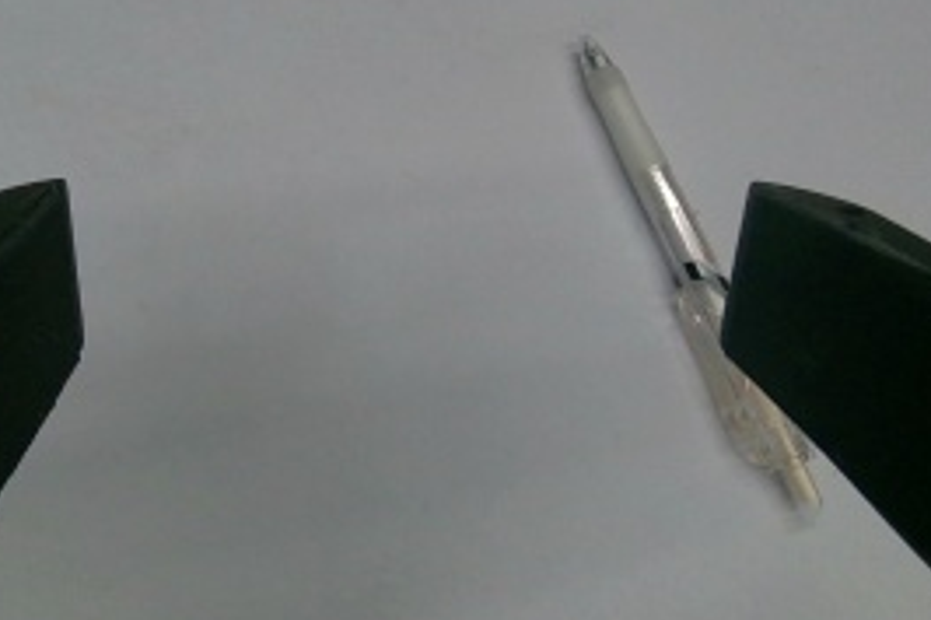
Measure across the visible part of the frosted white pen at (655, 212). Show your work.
Real span: about 14.7 cm
Edges: (577, 52), (800, 508)
Span in the image = sqrt((800 - 577)^2 + (508 - 52)^2) = 508 px
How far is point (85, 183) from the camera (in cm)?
20.6
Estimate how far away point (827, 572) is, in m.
0.18
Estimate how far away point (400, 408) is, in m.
0.19
